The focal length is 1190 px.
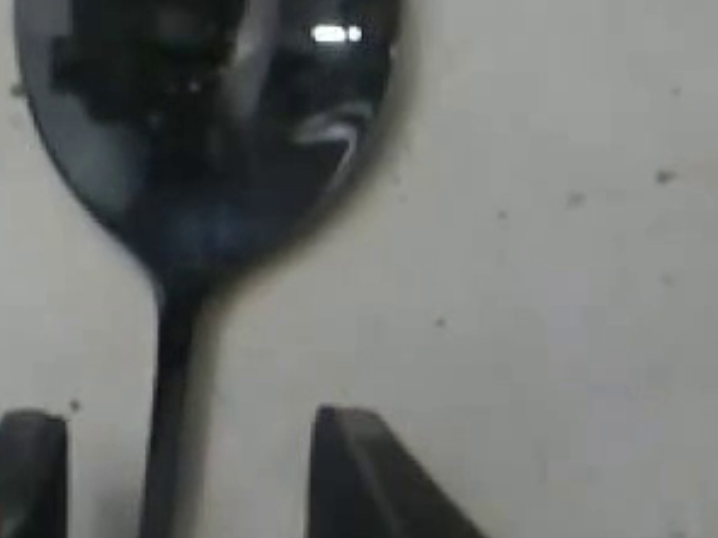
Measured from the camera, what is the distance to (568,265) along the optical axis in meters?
0.137

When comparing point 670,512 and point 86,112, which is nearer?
point 86,112

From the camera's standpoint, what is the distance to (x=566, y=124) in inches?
5.19

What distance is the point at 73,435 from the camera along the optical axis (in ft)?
0.464

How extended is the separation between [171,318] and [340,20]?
0.126 ft

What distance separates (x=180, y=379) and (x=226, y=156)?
0.096 feet

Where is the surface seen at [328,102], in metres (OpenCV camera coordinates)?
(-0.003, -0.017, 0.121)

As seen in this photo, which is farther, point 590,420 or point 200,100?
point 590,420

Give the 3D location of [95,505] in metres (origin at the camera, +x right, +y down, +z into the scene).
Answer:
(-0.032, 0.029, 0.145)

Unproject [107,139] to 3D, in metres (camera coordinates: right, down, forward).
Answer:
(-0.026, -0.013, 0.121)

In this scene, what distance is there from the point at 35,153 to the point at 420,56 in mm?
44

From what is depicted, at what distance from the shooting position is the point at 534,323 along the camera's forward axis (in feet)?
0.458

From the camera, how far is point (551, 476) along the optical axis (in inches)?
5.78

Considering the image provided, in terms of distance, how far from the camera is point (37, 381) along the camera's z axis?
0.139 meters

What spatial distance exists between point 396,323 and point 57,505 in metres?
0.048

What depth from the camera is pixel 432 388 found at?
142 millimetres

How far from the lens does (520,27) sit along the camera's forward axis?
0.128 metres

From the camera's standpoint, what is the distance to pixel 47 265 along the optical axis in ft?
0.438

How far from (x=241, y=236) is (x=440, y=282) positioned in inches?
0.98
